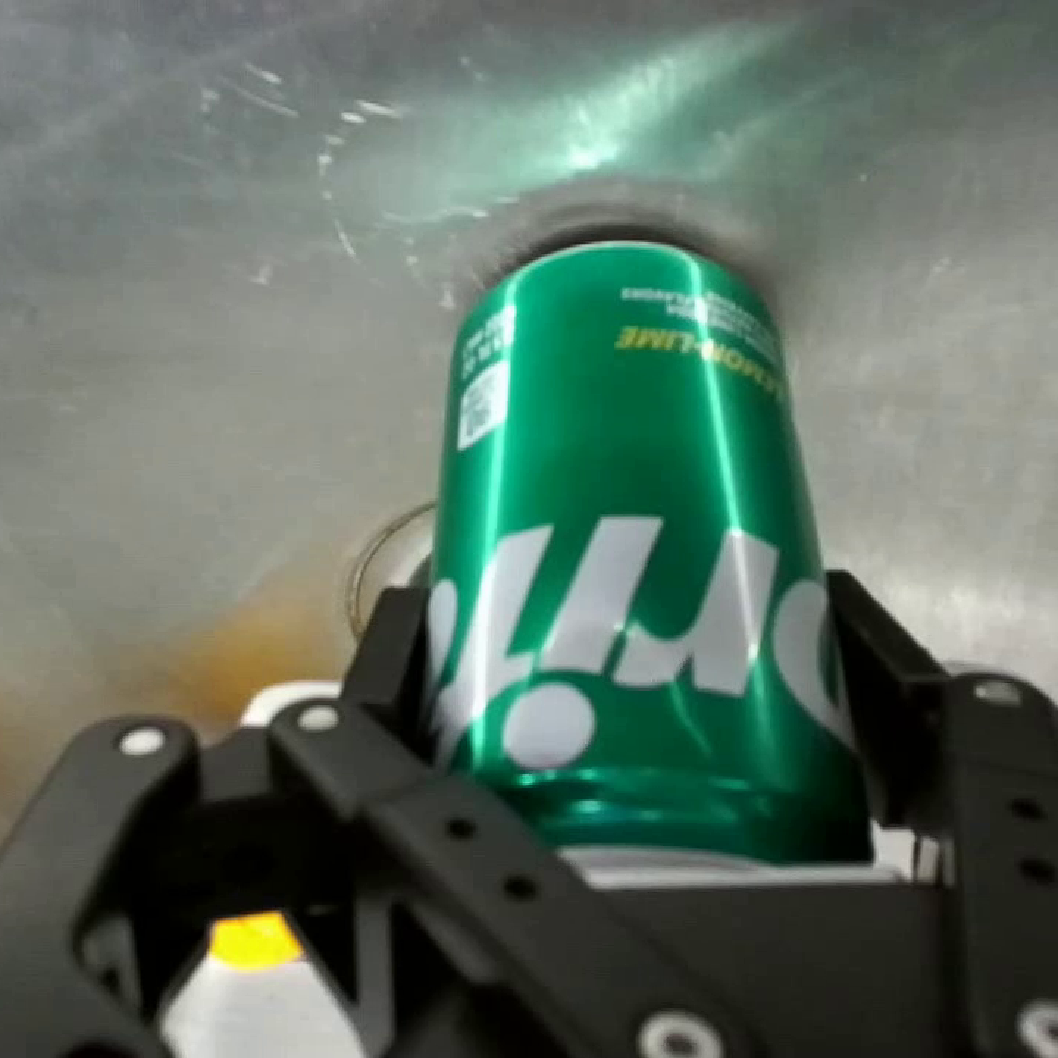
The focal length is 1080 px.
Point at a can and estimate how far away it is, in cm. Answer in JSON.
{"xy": [629, 470], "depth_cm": 13.0}
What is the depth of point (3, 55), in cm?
16.1
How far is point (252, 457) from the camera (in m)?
0.216
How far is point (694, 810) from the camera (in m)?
0.106
